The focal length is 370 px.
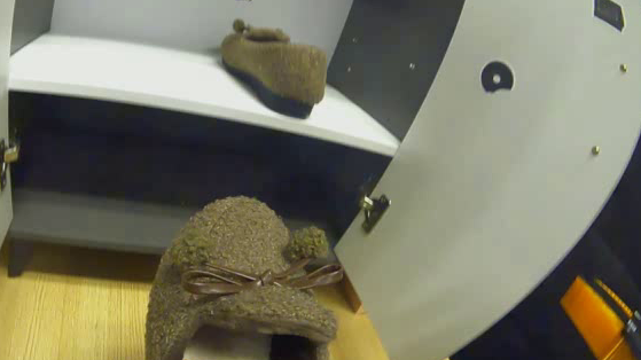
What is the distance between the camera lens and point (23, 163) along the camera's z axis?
0.411m

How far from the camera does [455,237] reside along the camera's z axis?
428mm

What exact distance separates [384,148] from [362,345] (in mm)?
435

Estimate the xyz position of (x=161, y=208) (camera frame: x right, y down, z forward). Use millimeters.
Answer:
(-226, 46, 485)

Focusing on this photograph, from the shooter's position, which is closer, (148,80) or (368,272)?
(148,80)

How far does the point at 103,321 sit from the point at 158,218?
189 millimetres

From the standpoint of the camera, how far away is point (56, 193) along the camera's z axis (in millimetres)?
403

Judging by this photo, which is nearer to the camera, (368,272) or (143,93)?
(143,93)

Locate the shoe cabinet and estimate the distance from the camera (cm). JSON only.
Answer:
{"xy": [185, 75], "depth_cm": 42.9}

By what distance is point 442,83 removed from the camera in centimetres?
46.4

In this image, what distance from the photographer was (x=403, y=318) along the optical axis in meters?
0.468

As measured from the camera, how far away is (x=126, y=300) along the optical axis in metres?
0.458

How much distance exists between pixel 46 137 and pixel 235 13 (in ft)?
1.339

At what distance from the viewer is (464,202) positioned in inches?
16.67

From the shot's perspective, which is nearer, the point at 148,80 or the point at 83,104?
the point at 148,80

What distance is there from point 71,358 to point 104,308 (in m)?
0.104

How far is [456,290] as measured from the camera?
411mm

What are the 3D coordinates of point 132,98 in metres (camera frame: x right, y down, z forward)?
(-0.187, -0.101, 0.335)
